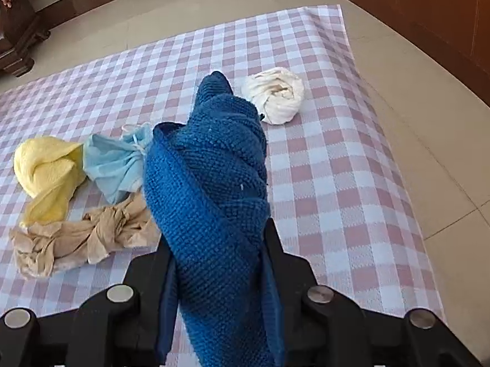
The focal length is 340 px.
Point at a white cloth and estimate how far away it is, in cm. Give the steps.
Position in the image: (277, 93)
Edge pixels: (256, 74), (295, 114)
Apparent size = √((295 − 256)² + (114 − 74)²) = 56 px
Actual size ≈ 4.6 cm
Distance from the camera = focal length × actual size ÷ apparent size = 340 × 4.6 ÷ 56 = 27.9 cm
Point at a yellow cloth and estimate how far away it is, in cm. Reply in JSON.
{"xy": [51, 174], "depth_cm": 24.7}
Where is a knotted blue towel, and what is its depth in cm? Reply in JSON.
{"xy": [213, 201], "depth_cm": 10.3}
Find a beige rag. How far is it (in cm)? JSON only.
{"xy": [85, 238], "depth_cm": 21.4}
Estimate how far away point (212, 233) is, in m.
0.095
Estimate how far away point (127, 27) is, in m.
1.915
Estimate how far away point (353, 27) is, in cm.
123.5
